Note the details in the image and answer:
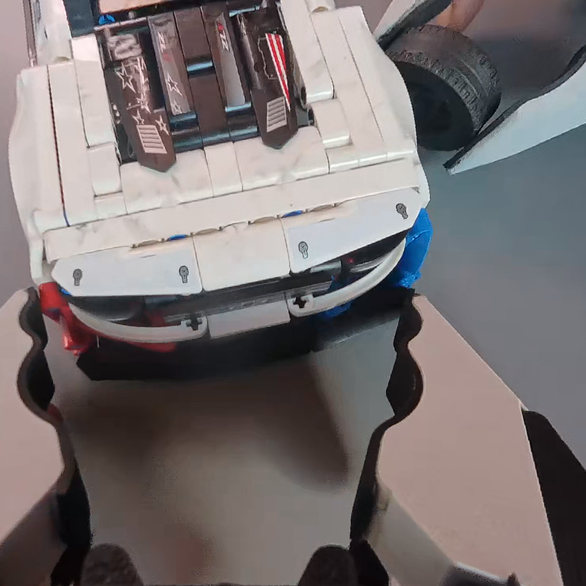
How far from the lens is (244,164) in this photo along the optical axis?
121 millimetres

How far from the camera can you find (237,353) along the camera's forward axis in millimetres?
143

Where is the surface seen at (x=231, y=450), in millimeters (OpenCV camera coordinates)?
(-21, 53, 140)

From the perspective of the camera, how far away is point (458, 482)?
0.244 feet

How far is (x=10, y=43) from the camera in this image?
18.4 centimetres

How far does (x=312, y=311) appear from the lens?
0.430ft

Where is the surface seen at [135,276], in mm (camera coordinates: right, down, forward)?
(-42, -4, 110)

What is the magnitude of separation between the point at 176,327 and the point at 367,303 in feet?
0.214

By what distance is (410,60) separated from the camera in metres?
0.153

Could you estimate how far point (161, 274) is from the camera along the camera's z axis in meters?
0.111

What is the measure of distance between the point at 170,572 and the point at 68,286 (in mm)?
93

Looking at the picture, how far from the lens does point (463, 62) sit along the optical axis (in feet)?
0.498

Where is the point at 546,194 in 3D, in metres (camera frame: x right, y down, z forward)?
(0.092, -0.036, 0.187)

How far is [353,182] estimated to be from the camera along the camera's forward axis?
124 mm

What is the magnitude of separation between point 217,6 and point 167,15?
0.049ft
